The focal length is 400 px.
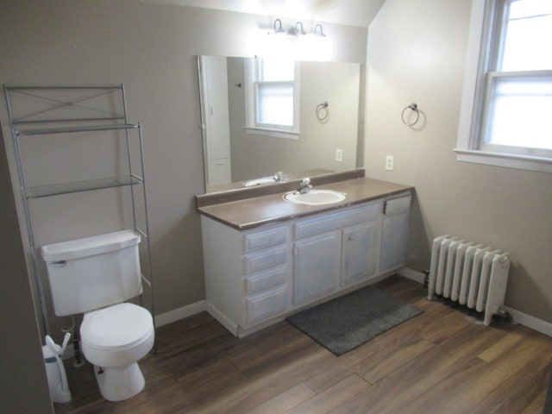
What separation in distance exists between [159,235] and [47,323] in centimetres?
80

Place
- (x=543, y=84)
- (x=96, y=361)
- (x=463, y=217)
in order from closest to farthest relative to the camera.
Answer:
(x=96, y=361)
(x=543, y=84)
(x=463, y=217)

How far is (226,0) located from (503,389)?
2.76m

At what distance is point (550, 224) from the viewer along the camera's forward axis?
254 cm

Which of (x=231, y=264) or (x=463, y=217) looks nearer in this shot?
(x=231, y=264)

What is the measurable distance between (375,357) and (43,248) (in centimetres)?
200

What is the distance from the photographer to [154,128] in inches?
97.9

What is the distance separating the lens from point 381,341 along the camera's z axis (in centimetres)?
260

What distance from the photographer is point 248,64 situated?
279cm

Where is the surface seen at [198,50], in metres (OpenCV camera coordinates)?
(-0.49, -0.99, 2.54)

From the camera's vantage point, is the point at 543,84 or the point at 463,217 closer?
the point at 543,84

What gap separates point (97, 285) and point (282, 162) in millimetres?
1626

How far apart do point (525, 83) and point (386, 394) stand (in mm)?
2092

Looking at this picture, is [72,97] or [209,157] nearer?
[72,97]

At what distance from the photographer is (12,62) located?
1981mm

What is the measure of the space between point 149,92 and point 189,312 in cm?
153

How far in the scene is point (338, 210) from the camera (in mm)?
2852

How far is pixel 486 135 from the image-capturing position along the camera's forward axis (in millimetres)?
2820

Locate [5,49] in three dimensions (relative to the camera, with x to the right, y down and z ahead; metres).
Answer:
(-1.31, -0.76, 1.95)

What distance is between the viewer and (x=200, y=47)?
2541 millimetres

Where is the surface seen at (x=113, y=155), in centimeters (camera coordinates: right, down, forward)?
(-96, -30, 237)

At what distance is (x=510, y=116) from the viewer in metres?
2.67

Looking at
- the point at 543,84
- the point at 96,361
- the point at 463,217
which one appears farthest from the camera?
the point at 463,217
